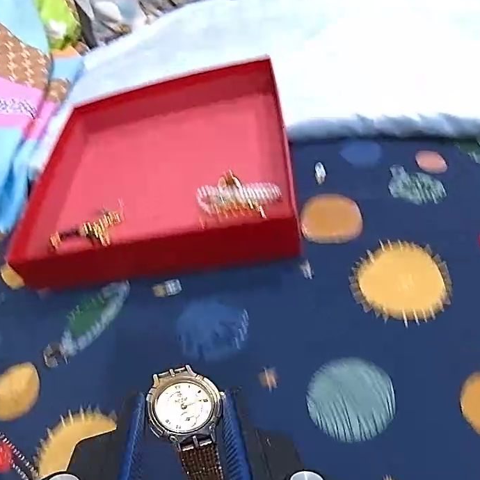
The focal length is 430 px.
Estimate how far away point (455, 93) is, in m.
0.369
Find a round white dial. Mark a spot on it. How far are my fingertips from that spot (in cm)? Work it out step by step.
Where the fingertips would meet: pixel (187, 415), depth ≈ 12.9 cm
Round white dial: pixel (183, 408), depth ≈ 11.9 cm
Forward = object depth - fingertip depth = 11.9 - 12.9 = -1.0 cm
Right of the fingertips ≈ -0.1 cm
Down from the fingertips ≈ -0.5 cm
Straight-line distance = sqrt(forward^2 + right^2 + down^2) = sqrt((-1.0)^2 + (-0.1)^2 + (-0.5)^2) = 1.1 cm
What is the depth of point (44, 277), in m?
0.356
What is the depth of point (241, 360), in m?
0.263
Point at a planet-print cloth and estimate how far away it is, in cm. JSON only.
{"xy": [473, 339], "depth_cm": 21.7}
